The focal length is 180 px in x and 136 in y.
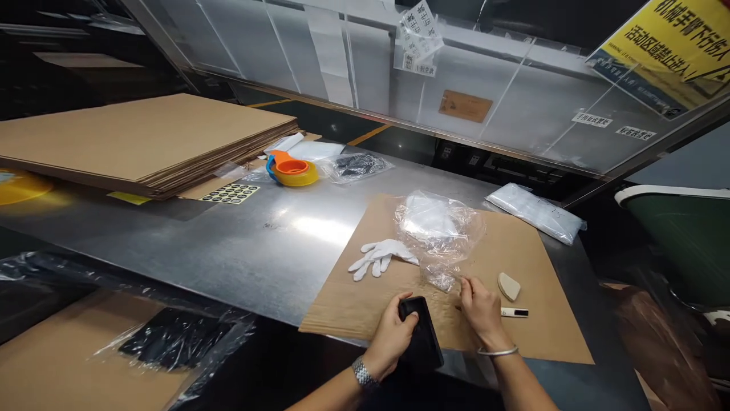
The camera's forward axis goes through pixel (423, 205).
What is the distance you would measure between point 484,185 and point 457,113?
1.117 feet

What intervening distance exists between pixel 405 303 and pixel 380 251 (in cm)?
14.5

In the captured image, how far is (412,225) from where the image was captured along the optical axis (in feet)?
1.578

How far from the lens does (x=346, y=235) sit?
1.494ft

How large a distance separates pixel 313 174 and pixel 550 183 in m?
2.102

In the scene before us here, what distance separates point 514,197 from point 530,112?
33.8cm

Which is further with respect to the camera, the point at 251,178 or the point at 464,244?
the point at 251,178

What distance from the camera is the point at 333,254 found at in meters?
0.413

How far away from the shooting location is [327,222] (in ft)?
1.559

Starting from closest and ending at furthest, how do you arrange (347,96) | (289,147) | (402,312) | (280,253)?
1. (402,312)
2. (280,253)
3. (347,96)
4. (289,147)

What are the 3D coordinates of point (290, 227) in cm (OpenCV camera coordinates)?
(-32.8, 7.3, 44.6)

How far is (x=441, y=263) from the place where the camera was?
41.2 cm

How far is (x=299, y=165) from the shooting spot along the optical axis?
1.793 ft

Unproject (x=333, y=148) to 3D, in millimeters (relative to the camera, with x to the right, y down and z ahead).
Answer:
(-347, -285, 691)

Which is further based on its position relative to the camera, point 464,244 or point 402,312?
point 464,244

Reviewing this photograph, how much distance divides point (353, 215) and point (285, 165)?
0.294 m

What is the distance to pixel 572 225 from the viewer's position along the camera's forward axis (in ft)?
1.947

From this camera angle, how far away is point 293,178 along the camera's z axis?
1.794 ft

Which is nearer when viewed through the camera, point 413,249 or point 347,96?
point 413,249

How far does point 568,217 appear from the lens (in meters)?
0.619

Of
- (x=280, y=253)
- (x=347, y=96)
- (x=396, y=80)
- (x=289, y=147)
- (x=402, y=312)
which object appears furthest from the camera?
(x=289, y=147)

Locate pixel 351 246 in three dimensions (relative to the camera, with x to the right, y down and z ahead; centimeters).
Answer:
(-17.3, 13.1, 43.2)

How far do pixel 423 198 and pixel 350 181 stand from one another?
0.264 m
